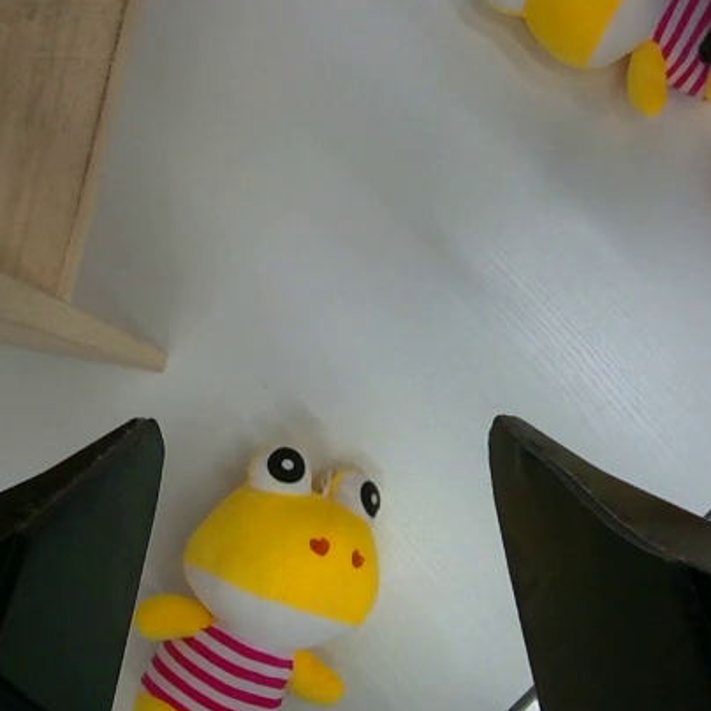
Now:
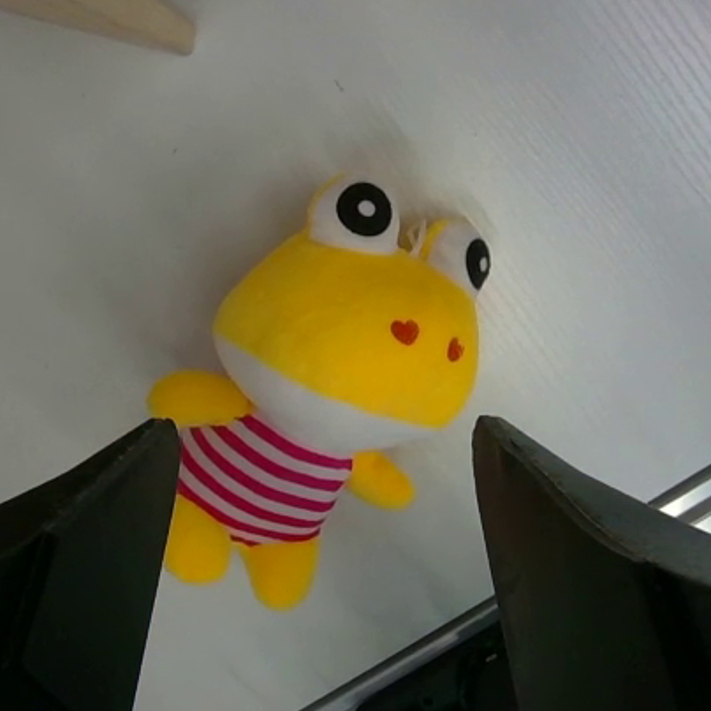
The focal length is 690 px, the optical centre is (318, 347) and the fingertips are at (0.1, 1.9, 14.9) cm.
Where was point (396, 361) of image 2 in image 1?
[316, 568]
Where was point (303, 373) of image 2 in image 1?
[250, 582]
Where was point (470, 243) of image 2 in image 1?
[363, 484]
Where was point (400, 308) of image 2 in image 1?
[315, 530]
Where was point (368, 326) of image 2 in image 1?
[293, 543]
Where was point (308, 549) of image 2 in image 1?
out of view
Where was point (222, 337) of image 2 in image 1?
[190, 563]
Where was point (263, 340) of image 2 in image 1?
[219, 561]
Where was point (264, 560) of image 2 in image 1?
out of view
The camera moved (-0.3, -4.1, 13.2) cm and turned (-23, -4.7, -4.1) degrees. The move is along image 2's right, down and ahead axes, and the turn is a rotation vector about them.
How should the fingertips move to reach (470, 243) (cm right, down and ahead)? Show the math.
Match in image 1: (363, 484)
Lens distortion: small
With the camera's turn undone = (363, 484) rotated by (23, 4.7, 4.1) degrees = (421, 208)
Disparity in x = 421 - 470 = -49 px
Pixels from centre = 421 - 318 = 103 px
Depth = (focal length * move right - pixels from centre * move ahead) / disparity = (690 * (-0.3) - 103 * 13.2) / (-49) = (-207 - 1359.6) / (-49) = -1566.6 / (-49) = 32.0 cm
Right of the camera = (x - centre x) * depth / focal length = (470 - 318) * 32.0 / 690 = 7.0 cm
Down from the camera = (y - centre y) * depth / focal length = (243 - 347) * 32.0 / 690 = -4.8 cm
Offset = (right, down, depth) - fingertips = (7.0, -4.8, 32.0) - (0.1, 1.9, 14.9) = (6.9, -6.7, 17.1) cm
Between the fingers? no
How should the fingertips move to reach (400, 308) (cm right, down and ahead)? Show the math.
Match in image 1: (315, 530)
Lens distortion: small
With the camera's turn undone = (315, 530) rotated by (23, 4.7, 4.1) degrees = (369, 250)
Disparity in y = 250 - 308 = -58 px
Pixels from centre = 250 - 347 = -97 px
Depth = (focal length * move down - pixels from centre * move ahead) / disparity = (690 * (-4.1) - (-97) * 13.2) / (-58) = (-2829 - (-1280.4)) / (-58) = -1548.6 / (-58) = 26.7 cm
Right of the camera = (x - centre x) * depth / focal length = (400 - 318) * 26.7 / 690 = 3.2 cm
Down from the camera = (y - centre y) * depth / focal length = (308 - 347) * 26.7 / 690 = -1.5 cm
Offset = (right, down, depth) - fingertips = (3.2, -1.5, 26.7) - (0.1, 1.9, 14.9) = (3.1, -3.4, 11.8) cm
Between the fingers? no
